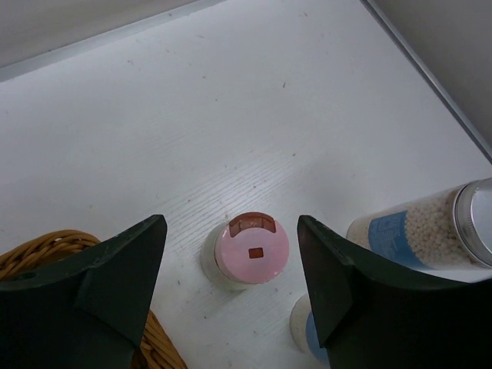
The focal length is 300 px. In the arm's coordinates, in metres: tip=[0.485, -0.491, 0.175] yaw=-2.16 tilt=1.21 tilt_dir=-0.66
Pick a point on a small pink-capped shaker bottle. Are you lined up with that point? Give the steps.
Small pink-capped shaker bottle: at (244, 253)
Going straight down, the gripper lands at: (219, 237)
Error right in the picture ≈ 0.017 m
Error up in the picture ≈ -0.010 m
Picture right, in the arm's axes = (cos(yaw), sin(yaw)) = (cos(-2.16), sin(-2.16)) = (-0.556, -0.831)
Picture up, in the arm's axes = (-sin(yaw), cos(yaw)) = (0.831, -0.556)
Move = error right * picture right + error up * picture up = 0.017 * (-0.556, -0.831) + (-0.010) * (0.831, -0.556) = (-0.018, -0.009) m
New position = tip + move = (0.485, -0.491) + (-0.018, -0.009) = (0.467, -0.500) m
Distance to move = sqrt((-0.018)^2 + (-0.009)^2) = 0.02012 m
Lined up (within 0.02 m)? 0.02012 >= 0.02, so no
